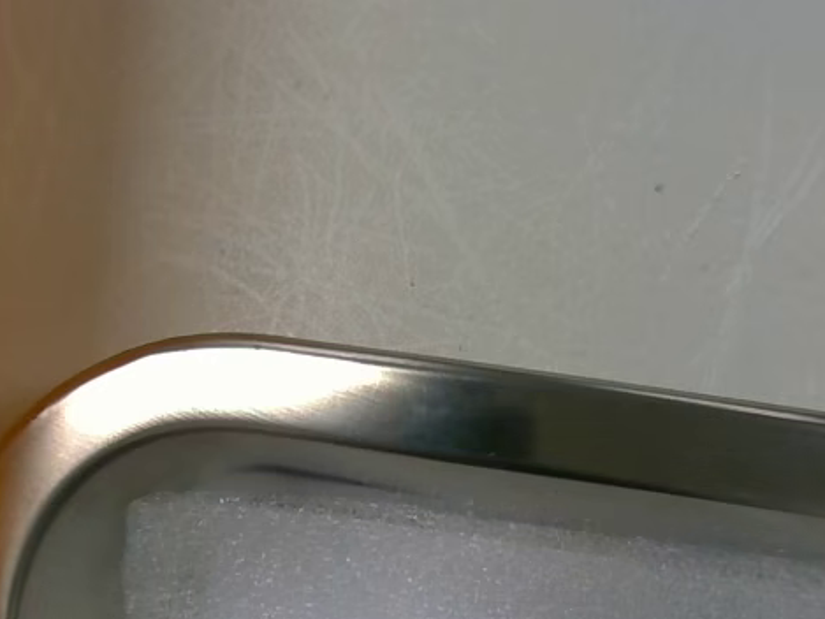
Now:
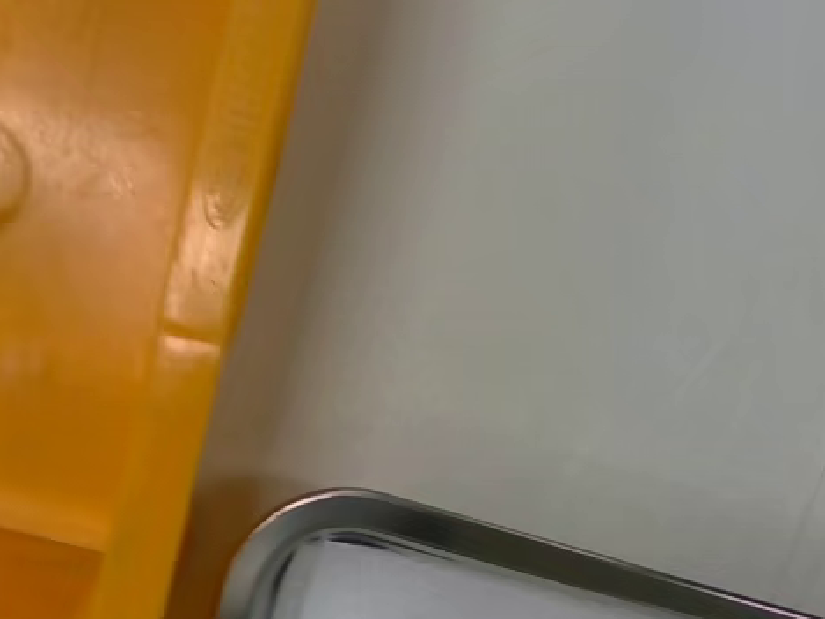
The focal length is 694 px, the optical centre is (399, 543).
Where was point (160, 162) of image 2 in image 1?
out of view
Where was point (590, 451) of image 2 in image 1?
[776, 234]
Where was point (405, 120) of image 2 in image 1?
out of view
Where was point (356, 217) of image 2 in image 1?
out of view
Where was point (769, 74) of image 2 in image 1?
out of view
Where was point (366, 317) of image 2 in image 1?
[247, 33]
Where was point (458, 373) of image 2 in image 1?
[453, 113]
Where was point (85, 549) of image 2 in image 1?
out of view
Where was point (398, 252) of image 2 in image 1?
out of view
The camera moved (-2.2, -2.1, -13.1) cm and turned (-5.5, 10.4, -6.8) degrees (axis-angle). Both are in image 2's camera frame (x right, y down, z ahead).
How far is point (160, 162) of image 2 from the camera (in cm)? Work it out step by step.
In image 1: out of view, so can't triangulate
Depth by eye ≈ 20.8 cm
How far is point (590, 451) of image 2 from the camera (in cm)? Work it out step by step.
In image 1: (776, 234)
Lens distortion: small
Without the rotation = (776, 234) rotated by (5.5, -10.4, 6.8) degrees = (674, 219)
Disparity in y = 219 - 451 = -232 px
Pixels from centre = 219 - 543 = -324 px
Depth = (focal length * move down - pixels from centre * move ahead) / disparity = (694 * (-2.1) - (-324) * (-13.1)) / (-232) = (-1457.4 - 4244.4) / (-232) = -5701.8 / (-232) = 24.6 cm
